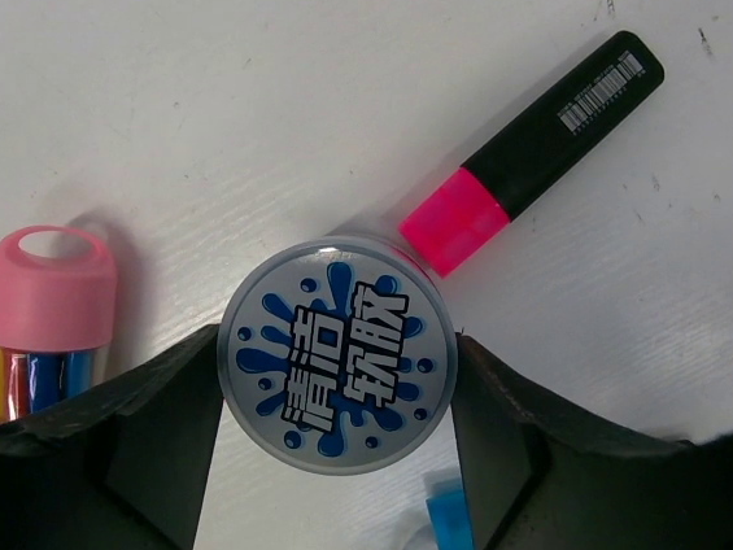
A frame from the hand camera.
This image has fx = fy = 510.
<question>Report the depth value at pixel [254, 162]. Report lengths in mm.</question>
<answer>It's roughly 198 mm from the lens.</answer>
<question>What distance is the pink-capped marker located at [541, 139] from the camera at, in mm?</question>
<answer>It's roughly 176 mm from the lens.</answer>
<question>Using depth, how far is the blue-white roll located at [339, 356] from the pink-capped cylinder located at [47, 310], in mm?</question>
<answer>It comes to 110 mm.</answer>
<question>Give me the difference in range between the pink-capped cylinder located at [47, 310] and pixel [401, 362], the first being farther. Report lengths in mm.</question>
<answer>Depth difference is 40 mm.</answer>
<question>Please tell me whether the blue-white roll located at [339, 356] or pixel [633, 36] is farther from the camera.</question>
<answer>Pixel [633, 36] is deeper.</answer>
